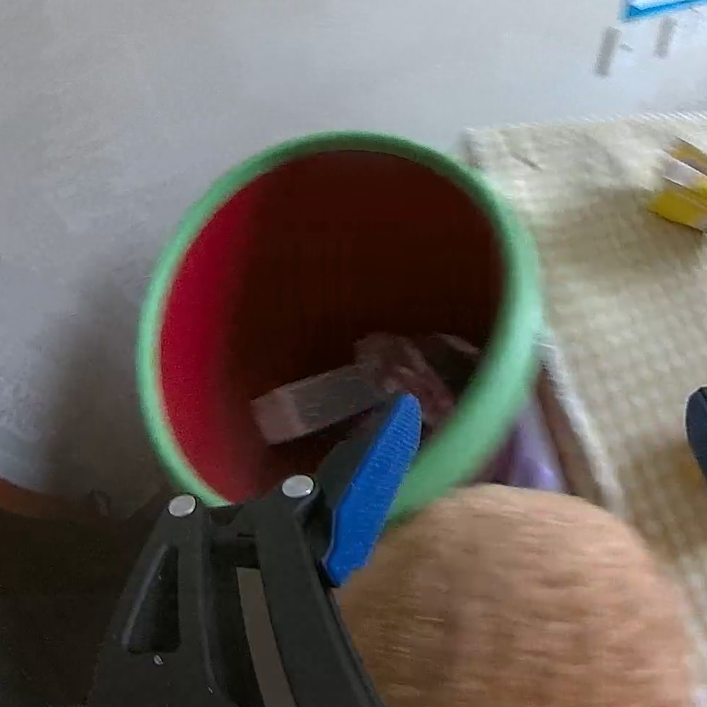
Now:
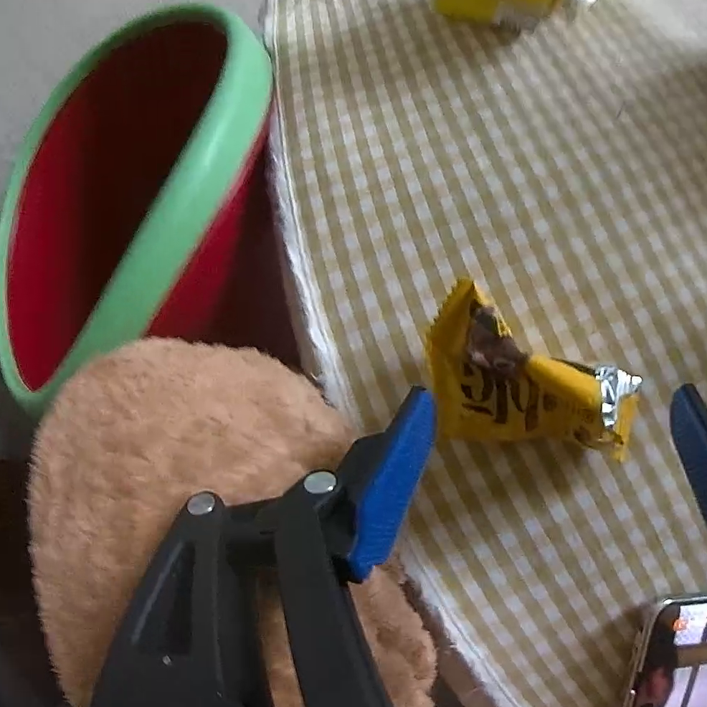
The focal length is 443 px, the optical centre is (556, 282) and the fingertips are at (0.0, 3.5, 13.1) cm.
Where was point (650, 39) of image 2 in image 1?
out of view
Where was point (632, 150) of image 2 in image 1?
out of view
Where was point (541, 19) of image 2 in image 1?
out of view
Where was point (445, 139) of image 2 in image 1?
[677, 329]
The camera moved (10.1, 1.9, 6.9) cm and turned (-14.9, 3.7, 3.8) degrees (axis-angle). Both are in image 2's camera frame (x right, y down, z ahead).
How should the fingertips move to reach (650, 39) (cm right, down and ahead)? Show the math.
Match in image 1: out of view, so can't triangulate
Estimated depth ≈ 22.1 cm
Right of the camera ≈ 5.4 cm
Down from the camera ≈ -13.9 cm
Offset = (right, down, depth) - fingertips = (5.4, -13.9, 22.1) - (0.0, 3.5, 13.1) = (5.4, -17.4, 9.0) cm
If I closed now, would that point be between the fingertips? no
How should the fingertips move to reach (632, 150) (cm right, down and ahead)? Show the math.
Match in image 1: out of view, so can't triangulate
Estimated depth ≈ 19.2 cm
Right of the camera ≈ 3.4 cm
Down from the camera ≈ -6.0 cm
Offset = (right, down, depth) - fingertips = (3.4, -6.0, 19.2) - (0.0, 3.5, 13.1) = (3.4, -9.5, 6.1) cm
If I closed now, would that point be between the fingertips? no
